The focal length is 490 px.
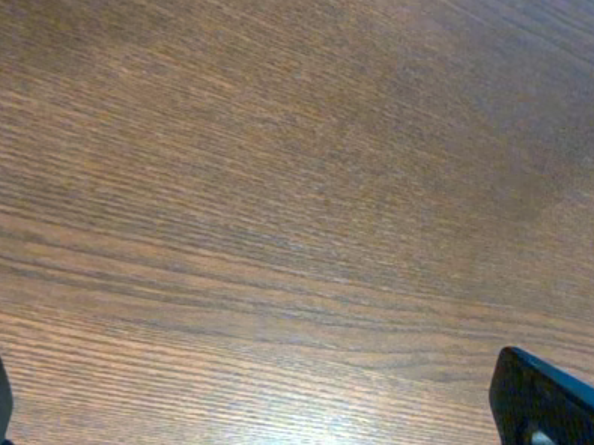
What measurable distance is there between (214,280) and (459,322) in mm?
120

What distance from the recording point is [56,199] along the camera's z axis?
0.167m

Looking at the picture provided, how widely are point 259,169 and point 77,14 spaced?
89 mm

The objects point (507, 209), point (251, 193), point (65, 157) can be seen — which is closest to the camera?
point (65, 157)

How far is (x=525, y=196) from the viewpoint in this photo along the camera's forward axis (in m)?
0.252

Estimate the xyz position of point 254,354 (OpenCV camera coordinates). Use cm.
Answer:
(-1.7, 5.3, 19.7)

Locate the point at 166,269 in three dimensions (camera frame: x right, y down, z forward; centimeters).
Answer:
(-5.0, 1.8, 18.3)

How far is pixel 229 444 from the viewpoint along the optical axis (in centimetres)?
19.4

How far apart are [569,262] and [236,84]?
0.194 meters

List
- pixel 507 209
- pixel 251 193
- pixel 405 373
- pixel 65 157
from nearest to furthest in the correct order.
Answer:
pixel 65 157, pixel 251 193, pixel 405 373, pixel 507 209

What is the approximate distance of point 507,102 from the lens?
248 mm

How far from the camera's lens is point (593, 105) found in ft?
0.886

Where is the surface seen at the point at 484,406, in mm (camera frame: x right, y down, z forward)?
(89, 88, 243)

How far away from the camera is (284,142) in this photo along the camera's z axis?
0.201m

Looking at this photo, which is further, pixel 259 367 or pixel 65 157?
pixel 259 367

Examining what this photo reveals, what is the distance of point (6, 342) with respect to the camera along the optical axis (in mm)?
162

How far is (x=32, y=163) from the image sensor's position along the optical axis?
16.4cm

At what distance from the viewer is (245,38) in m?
0.194

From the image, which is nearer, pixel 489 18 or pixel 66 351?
pixel 66 351

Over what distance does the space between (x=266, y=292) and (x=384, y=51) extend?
118 millimetres

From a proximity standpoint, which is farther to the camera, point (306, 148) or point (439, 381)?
point (439, 381)

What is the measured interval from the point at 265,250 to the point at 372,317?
58mm

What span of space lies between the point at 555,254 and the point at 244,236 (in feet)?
0.545
